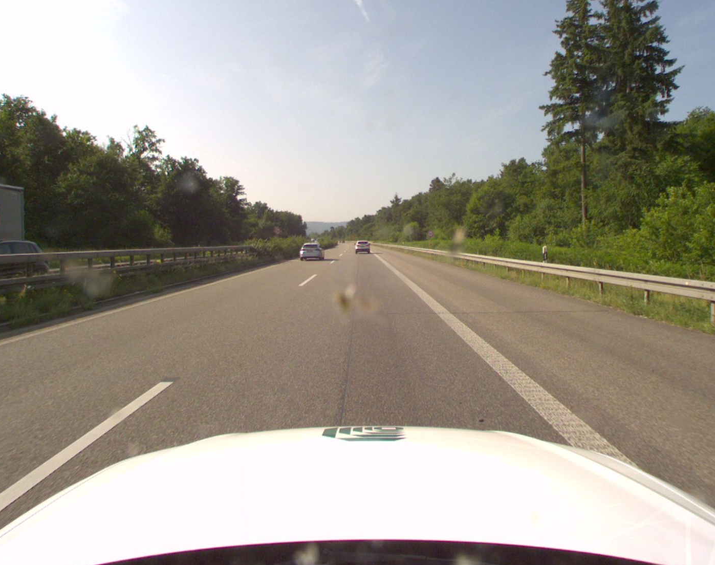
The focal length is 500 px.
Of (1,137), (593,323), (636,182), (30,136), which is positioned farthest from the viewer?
(30,136)

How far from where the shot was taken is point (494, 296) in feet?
44.1

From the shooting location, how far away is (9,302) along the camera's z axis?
10.5 metres

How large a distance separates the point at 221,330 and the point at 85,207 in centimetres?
6168

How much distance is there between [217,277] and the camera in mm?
22838

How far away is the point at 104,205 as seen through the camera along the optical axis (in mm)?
56967

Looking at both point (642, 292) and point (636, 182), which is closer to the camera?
point (642, 292)

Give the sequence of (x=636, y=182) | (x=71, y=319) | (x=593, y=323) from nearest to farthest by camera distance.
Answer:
(x=593, y=323), (x=71, y=319), (x=636, y=182)

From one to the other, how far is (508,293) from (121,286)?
1100 centimetres

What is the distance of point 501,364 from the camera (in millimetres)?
6082

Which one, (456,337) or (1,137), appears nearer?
(456,337)

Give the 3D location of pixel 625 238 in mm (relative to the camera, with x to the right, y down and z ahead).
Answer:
(12076, -1992, 22284)

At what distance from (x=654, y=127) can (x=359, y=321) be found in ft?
162

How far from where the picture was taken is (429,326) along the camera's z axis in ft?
29.4

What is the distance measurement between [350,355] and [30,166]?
66826mm

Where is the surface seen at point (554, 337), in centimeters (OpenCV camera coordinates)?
(306, 82, 781)

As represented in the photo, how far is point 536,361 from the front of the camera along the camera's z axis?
642 cm

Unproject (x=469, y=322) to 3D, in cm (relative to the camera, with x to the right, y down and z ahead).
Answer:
(206, 70, 924)

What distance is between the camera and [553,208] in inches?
2398

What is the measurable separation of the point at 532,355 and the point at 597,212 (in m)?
45.5

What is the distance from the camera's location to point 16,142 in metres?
54.7

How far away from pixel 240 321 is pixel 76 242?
54.8 metres

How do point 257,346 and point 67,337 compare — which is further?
point 67,337
